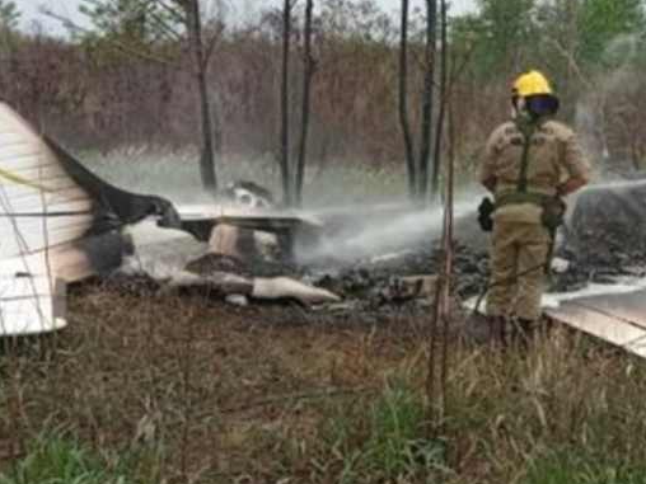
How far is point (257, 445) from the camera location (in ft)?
15.1

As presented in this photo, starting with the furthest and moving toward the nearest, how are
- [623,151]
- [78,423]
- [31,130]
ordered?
[623,151] > [31,130] > [78,423]

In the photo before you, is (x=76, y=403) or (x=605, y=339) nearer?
(x=76, y=403)

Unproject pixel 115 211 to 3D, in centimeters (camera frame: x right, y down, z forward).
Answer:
(-162, -24, 817)

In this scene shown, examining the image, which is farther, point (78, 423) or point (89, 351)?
point (89, 351)

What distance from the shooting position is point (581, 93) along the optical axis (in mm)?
17015

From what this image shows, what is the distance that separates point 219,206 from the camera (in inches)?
375

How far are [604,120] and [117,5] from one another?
7298 mm

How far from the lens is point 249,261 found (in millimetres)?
8464

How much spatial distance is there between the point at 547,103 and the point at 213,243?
327cm

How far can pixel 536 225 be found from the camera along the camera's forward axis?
6.43 metres

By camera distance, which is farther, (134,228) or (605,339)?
(134,228)

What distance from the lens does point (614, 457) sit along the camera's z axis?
392 cm

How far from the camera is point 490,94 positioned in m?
17.5

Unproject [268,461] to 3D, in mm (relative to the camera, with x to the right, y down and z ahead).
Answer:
(-228, 947, 4426)

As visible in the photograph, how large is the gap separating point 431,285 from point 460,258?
3.37 ft

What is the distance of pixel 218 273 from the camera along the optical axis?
310 inches

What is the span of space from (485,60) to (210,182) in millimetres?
13099

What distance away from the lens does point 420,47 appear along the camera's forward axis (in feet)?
54.8

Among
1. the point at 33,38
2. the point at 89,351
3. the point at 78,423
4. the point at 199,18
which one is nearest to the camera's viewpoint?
the point at 78,423

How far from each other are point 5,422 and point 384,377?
1.75 metres

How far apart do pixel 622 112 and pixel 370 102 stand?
13.7ft

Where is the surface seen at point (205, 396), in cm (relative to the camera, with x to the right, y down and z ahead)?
(-59, 79, 528)
